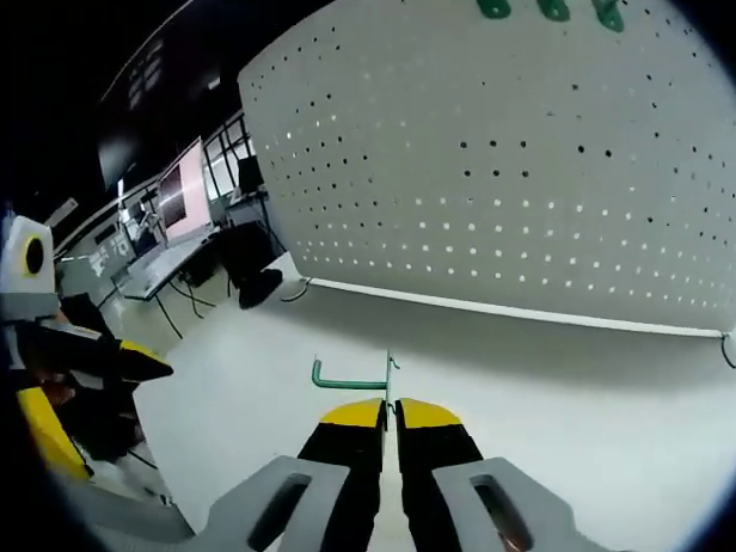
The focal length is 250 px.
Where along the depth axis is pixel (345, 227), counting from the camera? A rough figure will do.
312 mm
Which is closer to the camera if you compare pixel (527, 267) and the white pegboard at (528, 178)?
The white pegboard at (528, 178)
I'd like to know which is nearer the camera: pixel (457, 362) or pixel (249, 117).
Pixel (457, 362)
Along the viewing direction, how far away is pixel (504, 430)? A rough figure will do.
146 mm
